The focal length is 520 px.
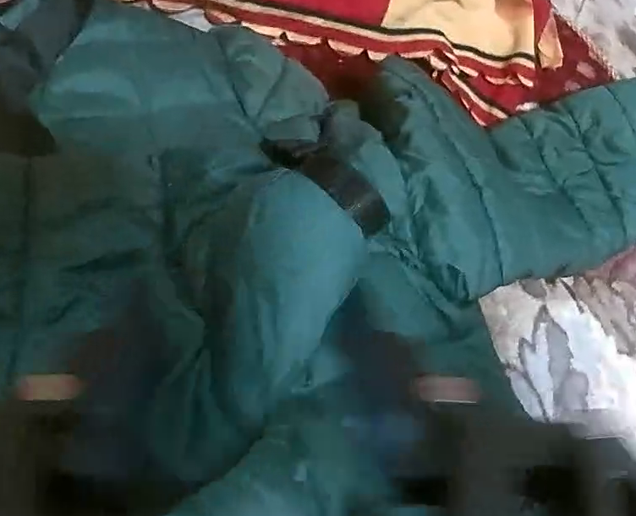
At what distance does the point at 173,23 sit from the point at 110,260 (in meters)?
0.169

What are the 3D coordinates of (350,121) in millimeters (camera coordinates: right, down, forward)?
(19, -77, 291)

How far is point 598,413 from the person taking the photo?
0.320m

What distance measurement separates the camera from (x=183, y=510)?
0.145 m

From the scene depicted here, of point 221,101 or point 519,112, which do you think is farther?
point 519,112

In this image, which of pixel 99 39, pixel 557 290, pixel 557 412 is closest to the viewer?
pixel 99 39

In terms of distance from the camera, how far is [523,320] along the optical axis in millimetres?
320

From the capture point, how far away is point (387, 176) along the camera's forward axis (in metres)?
0.253

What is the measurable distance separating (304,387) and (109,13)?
0.218m

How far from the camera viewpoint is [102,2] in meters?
0.247

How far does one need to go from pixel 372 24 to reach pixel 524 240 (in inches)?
8.30

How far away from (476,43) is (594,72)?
0.129 m

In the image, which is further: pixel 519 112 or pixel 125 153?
pixel 519 112

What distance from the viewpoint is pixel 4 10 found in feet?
0.726

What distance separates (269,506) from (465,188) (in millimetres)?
178

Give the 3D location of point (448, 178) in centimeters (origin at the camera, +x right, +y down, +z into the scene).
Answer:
(6.7, -3.8, 25.7)

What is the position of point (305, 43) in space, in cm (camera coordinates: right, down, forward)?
(-0.7, -15.9, 36.6)

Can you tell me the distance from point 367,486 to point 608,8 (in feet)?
2.168

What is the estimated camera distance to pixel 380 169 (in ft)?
0.835

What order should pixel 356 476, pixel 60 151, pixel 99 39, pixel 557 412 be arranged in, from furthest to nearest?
pixel 557 412 > pixel 99 39 > pixel 60 151 > pixel 356 476

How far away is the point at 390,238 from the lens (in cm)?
24.9

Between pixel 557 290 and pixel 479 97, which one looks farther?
pixel 479 97

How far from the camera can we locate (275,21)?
1.107 feet
